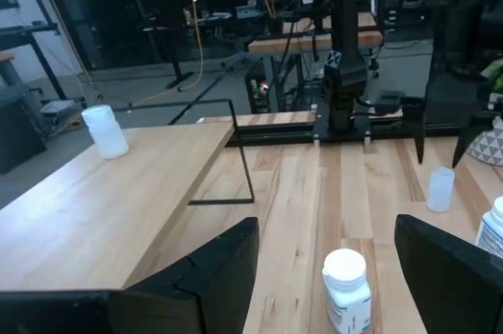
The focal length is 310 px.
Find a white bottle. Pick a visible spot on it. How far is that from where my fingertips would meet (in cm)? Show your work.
Where the fingertips would meet: at (326, 230), depth ≈ 11.0 cm
White bottle: at (344, 272), depth ≈ 28.6 cm
Forward = object depth − fingertip depth = 28.6 − 11.0 = 17.6 cm
Right of the fingertips ≈ 3.4 cm
Down from the fingertips ≈ 6.9 cm
Total distance = √(forward² + right² + down²) = √(17.6² + 3.4² + 6.9²) = 19.2 cm
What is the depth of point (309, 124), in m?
0.731
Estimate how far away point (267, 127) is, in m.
0.756
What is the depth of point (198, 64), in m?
4.522
